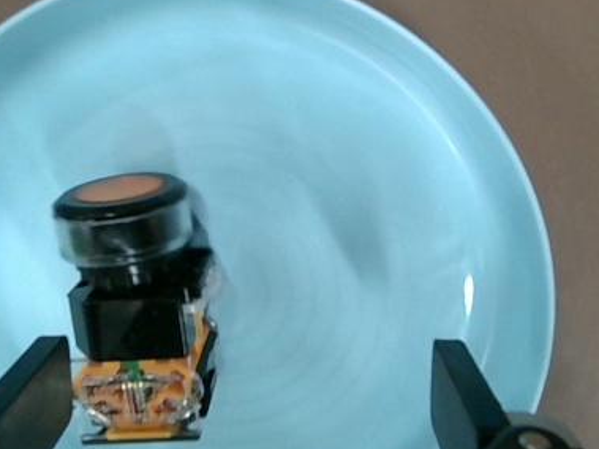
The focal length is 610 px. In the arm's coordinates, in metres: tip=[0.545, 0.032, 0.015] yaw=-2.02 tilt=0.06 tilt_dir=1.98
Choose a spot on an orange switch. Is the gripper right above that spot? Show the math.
Orange switch: pixel (130, 294)
Going straight down, the gripper lands at: (257, 341)
Gap right in the picture ≈ -0.029 m
Gap up in the picture ≈ 0.025 m
Picture right, in the arm's axes = (cos(yaw), sin(yaw)) = (cos(-2.02), sin(-2.02)) = (-0.434, -0.901)
Picture up, in the arm's axes = (-sin(yaw), cos(yaw)) = (0.901, -0.434)
Move = gap right · picture right + gap up · picture up = -0.029 · (-0.434, -0.901) + 0.025 · (0.901, -0.434) = (0.035, 0.015) m
New position = tip + move = (0.545, 0.032) + (0.035, 0.015) = (0.580, 0.047) m
Distance to move = √(0.035² + 0.015²) = 0.038 m
Lined up (within 0.02 m)? 0.038 ≥ 0.02, so no
